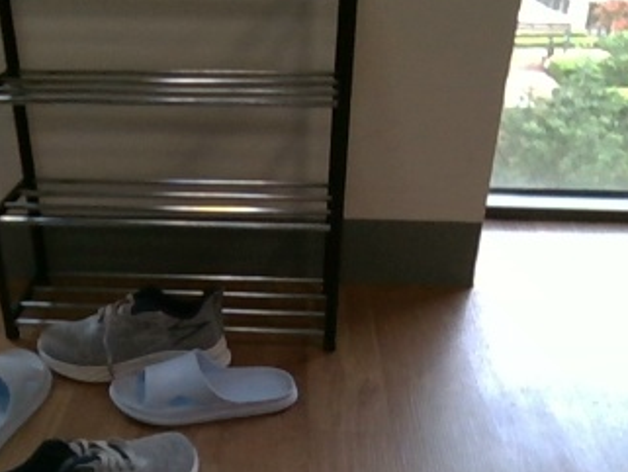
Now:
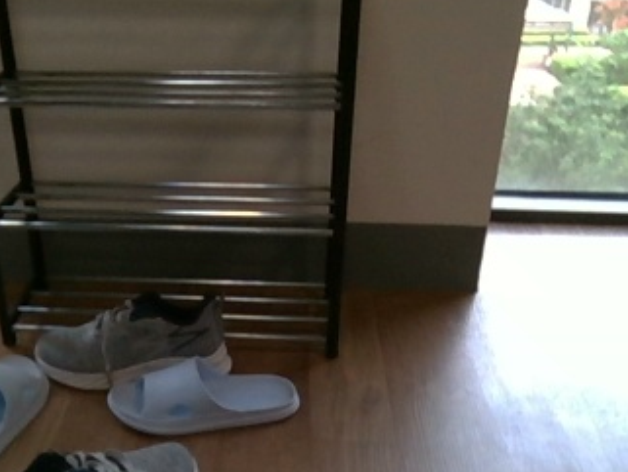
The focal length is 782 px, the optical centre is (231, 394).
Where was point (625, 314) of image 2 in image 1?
[618, 309]
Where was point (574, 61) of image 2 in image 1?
[572, 63]
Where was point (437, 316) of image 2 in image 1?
[433, 310]
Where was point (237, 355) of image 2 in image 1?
[236, 348]
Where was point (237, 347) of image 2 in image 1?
[236, 341]
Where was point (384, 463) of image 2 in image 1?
[380, 452]
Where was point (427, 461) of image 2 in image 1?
[423, 450]
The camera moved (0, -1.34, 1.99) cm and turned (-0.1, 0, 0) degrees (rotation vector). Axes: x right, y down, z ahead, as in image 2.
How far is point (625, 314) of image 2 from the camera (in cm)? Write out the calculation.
Match in image 1: (618, 309)
Lens distortion: small
Corrected for the turn = (618, 309) rotated by (0.1, 0, 0) degrees = (618, 308)
Shift in x = 618 − 625 = -7 px, too small to triangulate
Estimated depth ≈ 127.3 cm
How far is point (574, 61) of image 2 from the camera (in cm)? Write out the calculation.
Match in image 1: (572, 63)
Lens distortion: small
Corrected for the turn = (572, 63) rotated by (0.1, 0, 0) degrees = (572, 61)
Shift in x = 572 − 574 = -2 px, too small to triangulate
Estimated depth ≈ 163.7 cm
